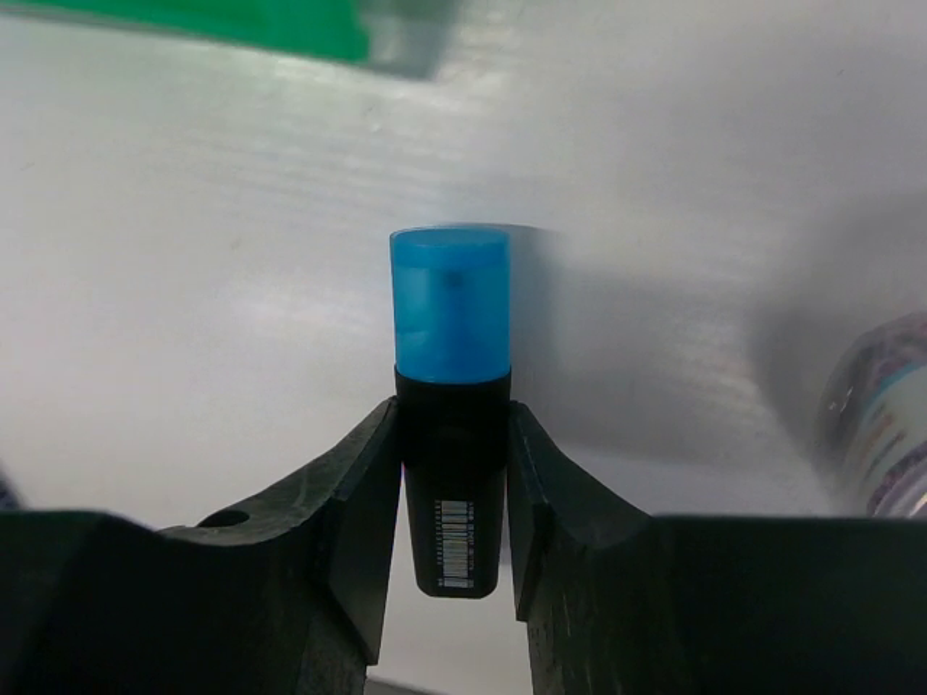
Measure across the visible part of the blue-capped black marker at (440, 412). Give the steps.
Real span ≈ 2.5 cm
Edge pixels: (400, 412), (507, 412)
Apparent span = 507 − 400 = 107 px
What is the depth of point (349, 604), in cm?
7.9
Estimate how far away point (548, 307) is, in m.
0.144
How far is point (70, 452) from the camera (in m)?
0.192
